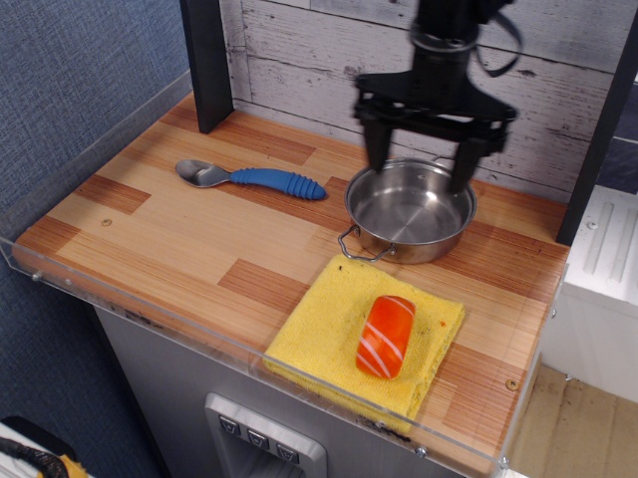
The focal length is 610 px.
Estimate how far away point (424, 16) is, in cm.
33.1
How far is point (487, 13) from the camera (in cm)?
32.2
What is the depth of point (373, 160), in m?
0.416
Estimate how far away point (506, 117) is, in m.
0.362
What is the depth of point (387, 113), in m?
0.393
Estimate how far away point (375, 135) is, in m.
0.397
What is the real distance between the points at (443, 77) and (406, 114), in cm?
4.6
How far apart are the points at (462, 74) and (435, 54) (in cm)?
4.1
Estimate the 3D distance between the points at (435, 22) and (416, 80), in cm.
3.8
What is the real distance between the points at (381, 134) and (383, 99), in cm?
2.3
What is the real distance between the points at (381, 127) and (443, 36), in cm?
7.7
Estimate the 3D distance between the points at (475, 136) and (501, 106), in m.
0.024
